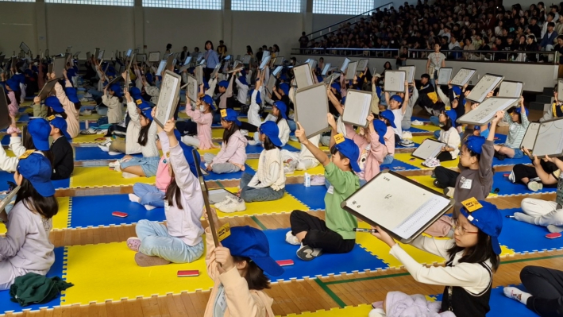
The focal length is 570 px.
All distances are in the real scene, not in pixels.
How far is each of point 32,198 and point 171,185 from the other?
1.21 meters

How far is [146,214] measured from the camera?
23.7ft

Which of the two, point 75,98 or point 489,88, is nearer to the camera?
point 489,88

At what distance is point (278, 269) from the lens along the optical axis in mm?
3041

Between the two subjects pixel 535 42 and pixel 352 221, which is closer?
pixel 352 221

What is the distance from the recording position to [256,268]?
3092mm

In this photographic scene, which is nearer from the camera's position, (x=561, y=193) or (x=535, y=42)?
(x=561, y=193)

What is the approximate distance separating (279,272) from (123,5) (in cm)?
3070

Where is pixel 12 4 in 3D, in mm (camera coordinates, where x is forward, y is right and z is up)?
(29266, -13876, 7941)

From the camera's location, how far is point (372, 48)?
2594 cm

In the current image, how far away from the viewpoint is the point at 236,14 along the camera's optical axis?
3297 cm

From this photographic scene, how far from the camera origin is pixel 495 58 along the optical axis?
19281 mm

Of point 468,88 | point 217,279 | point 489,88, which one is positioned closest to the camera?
point 217,279

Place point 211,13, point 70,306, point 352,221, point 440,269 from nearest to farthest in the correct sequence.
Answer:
point 440,269
point 70,306
point 352,221
point 211,13

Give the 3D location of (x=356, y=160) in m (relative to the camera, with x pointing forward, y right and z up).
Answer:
(5.61, 0.75, -0.02)

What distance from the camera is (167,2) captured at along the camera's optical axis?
1254 inches

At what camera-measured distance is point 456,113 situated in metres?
11.5

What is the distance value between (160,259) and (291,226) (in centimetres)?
146

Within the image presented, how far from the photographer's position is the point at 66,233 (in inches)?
257

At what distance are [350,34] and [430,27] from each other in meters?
6.89

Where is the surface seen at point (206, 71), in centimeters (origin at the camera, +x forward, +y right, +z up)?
(2467, -324, 376)

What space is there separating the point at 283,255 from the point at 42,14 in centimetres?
2846

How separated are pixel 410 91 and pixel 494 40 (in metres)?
6.48
